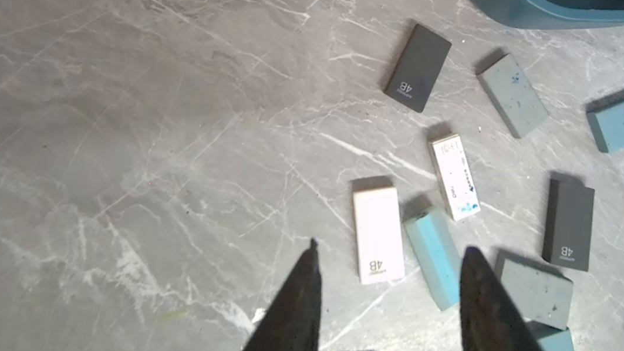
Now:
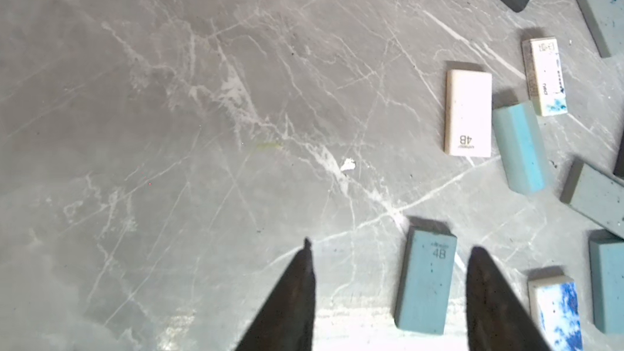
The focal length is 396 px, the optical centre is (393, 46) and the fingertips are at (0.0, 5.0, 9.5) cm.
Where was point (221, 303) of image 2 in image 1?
out of view
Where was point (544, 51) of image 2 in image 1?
[447, 152]
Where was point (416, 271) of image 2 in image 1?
out of view
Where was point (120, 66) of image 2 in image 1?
[7, 268]
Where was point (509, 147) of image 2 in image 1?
[424, 260]
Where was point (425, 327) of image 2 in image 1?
out of view
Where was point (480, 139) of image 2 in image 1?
[391, 262]
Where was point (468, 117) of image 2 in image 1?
[374, 242]
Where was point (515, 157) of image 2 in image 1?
[430, 271]
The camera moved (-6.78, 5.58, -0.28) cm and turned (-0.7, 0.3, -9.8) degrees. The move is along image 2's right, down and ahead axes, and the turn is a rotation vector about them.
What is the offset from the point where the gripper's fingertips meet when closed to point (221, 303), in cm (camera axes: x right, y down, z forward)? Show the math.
Same point in image 1: out of view, so can't triangulate
Depth ≈ 18.8 cm
Right of the camera ≈ -8.2 cm
Down from the camera ≈ 11.5 cm
From the fingertips = (right, down, depth) − fingertips = (-8.2, 11.5, 18.8) − (0.0, 5.0, 9.5) = (-8.2, 6.5, 9.3) cm
Between the fingers? no
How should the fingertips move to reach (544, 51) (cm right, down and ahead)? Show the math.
Same point in image 1: (447, 152)
Lens distortion: small
Without the rotation = (447, 152) rotated by (0.7, -0.3, 9.8) degrees = (426, 154)
Shift in x = 426 − 544 = -118 px
Pixels from centre = 426 − 393 = 33 px
Depth = (focal length × move right − pixels from centre × move ahead) / shift = (396 × (-6.78) − 33 × (-0.28)) / (-118) = (-2684.88 − (-9.24)) / (-118) = -2675.64 / (-118) = 22.7 cm
Right of the camera = (x − centre x) × depth / focal length = (544 − 393) × 22.7 / 396 = 8.7 cm
Down from the camera = (y − centre y) × depth / focal length = (51 − 46) × 22.7 / 396 = 0.3 cm
From the fingertips = (right, down, depth) − fingertips = (8.7, 0.3, 22.7) − (0.0, 5.0, 9.5) = (8.7, -4.7, 13.2) cm
Between the fingers? no
